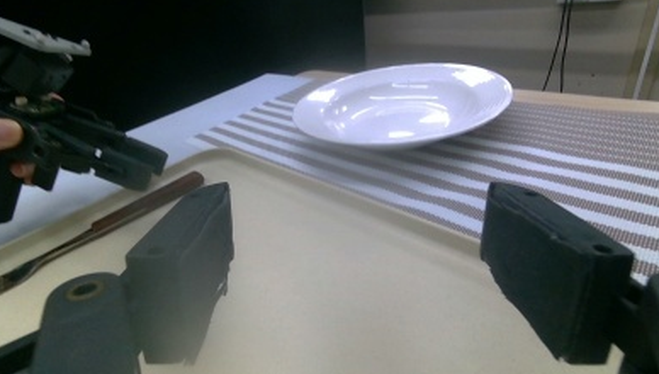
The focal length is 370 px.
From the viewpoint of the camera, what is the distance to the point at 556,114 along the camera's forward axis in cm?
35.4

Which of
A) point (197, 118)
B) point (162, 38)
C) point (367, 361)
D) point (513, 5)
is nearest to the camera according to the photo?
point (367, 361)

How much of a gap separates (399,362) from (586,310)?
118 mm

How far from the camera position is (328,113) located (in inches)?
15.78

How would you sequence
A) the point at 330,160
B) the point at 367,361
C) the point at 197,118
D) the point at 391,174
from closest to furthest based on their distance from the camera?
the point at 367,361, the point at 391,174, the point at 330,160, the point at 197,118

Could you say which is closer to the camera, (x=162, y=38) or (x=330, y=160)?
(x=330, y=160)

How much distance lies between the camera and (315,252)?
242 mm

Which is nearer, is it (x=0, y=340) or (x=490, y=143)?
(x=0, y=340)

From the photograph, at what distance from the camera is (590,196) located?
0.25 m

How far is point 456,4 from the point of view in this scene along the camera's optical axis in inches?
55.56

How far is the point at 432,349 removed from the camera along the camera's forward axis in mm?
173

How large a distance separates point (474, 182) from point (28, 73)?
34.6 cm

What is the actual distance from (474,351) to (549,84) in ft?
4.83

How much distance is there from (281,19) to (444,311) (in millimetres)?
1009

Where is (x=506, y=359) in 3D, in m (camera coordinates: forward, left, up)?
(0.163, -0.078, -0.076)

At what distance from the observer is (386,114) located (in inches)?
16.15

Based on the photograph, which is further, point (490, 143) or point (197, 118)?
point (197, 118)

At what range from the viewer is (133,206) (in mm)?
317

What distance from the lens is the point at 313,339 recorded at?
0.19 meters

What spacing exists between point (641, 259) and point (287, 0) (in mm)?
1044

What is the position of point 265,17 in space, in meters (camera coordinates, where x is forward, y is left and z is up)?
(0.982, 0.172, 0.455)

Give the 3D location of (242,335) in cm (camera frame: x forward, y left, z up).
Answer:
(19.6, 4.7, -7.9)

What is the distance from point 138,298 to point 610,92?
1.59 meters
